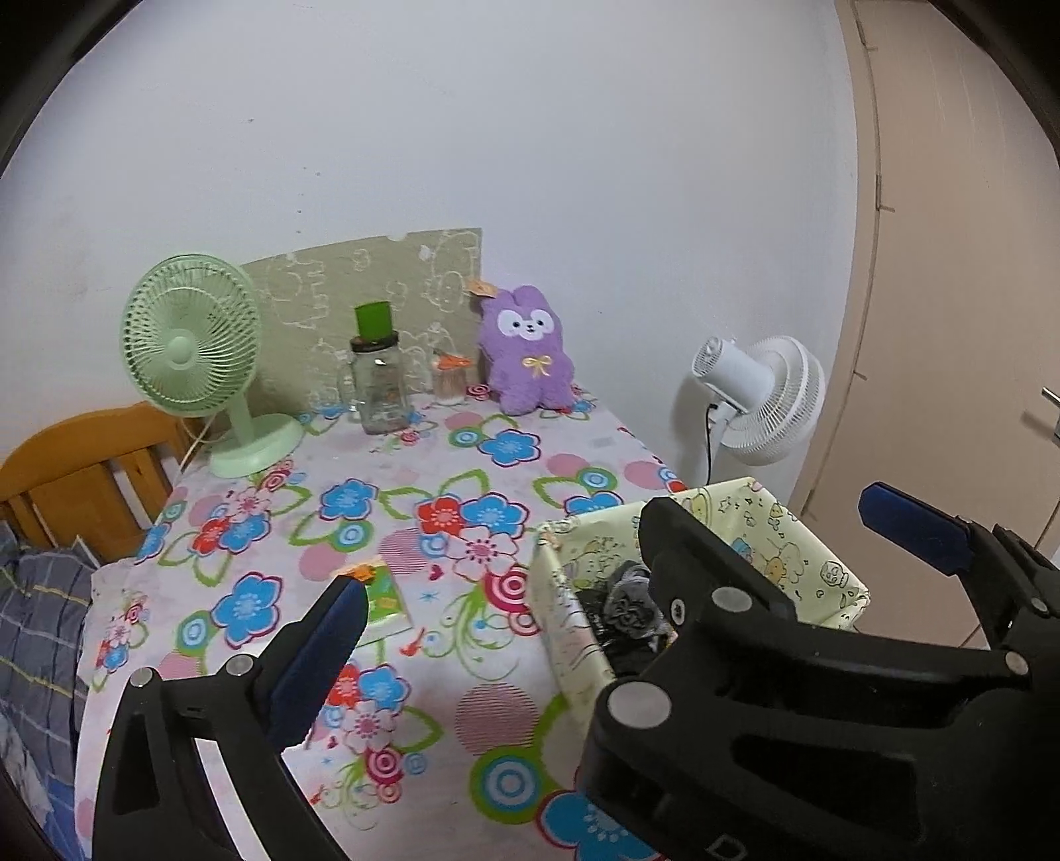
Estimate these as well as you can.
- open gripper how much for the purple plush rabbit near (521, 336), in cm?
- It's about 11.8 centimetres across.
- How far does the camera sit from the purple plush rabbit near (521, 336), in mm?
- The purple plush rabbit near (521, 336) sits about 605 millimetres away.
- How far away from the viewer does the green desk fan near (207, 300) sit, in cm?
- 32.5 centimetres.
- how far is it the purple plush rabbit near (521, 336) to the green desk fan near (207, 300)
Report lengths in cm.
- About 44.9 centimetres, straight-line.
